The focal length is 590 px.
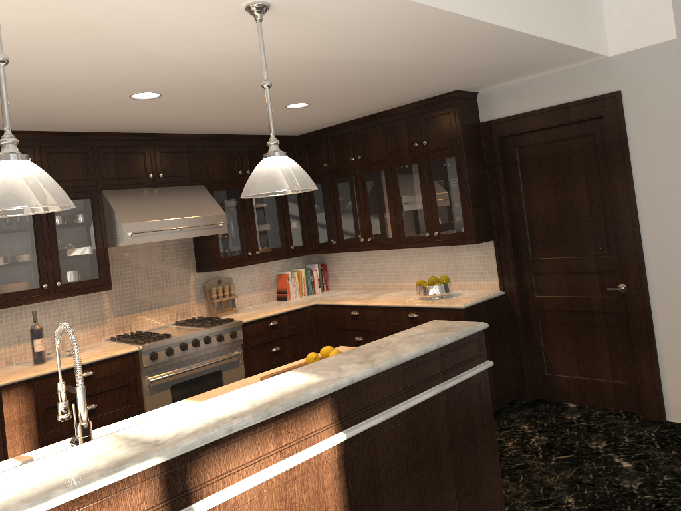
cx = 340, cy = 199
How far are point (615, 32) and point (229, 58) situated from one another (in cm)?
278

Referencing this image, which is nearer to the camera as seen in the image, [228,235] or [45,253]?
[45,253]

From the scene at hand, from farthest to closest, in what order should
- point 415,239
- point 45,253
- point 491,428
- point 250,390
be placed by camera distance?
point 415,239
point 45,253
point 491,428
point 250,390

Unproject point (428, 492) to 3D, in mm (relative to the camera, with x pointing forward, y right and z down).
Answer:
(2443, 367, 1217)

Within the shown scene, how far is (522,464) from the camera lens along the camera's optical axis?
12.1ft

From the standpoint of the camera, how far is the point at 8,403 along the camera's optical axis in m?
3.77

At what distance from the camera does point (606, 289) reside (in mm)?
4420

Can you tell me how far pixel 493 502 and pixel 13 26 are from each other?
295cm

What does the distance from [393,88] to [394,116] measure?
2.91ft

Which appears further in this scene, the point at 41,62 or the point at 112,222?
the point at 112,222

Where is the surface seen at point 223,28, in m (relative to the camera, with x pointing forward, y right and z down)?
(2.65, -0.53, -0.77)

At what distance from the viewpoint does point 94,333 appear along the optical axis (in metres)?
4.78

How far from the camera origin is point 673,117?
3943 millimetres

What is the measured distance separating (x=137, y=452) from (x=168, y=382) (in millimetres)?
3058

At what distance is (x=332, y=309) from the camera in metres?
5.53

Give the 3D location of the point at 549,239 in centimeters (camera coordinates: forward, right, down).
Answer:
(471, 168, 31)

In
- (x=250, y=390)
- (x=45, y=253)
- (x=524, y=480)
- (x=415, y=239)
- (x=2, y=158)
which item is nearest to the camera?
(x=2, y=158)

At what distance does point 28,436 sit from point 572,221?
4.14m

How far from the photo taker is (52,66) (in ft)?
9.46

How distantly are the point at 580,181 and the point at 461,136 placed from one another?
0.98m

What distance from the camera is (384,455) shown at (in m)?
2.29

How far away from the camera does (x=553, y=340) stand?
187 inches

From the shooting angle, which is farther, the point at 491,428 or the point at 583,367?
the point at 583,367
